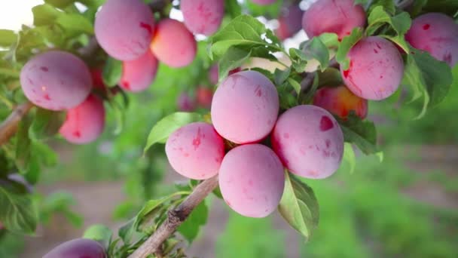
[request] Planning a pinch grasp on the cluster of plum at (253,158): how wide is it? No need to be exact. Spell it out.
[reply] eleven centimetres
[request] How far would I have to move to get from the pink plum at (251,180) to the green leaf at (242,36) in a straight line? No need to be exact. Spell it out.
[reply] ten centimetres
[request] Range to the cluster of plum at (253,158)? No need to be exact. Spell it out.
[reply] thirty-three centimetres
[request] Determine the distance from the plum with blemish at (308,142) to the plum leaf at (299,206). No need to be exact. Spell it out.
[reply] five centimetres
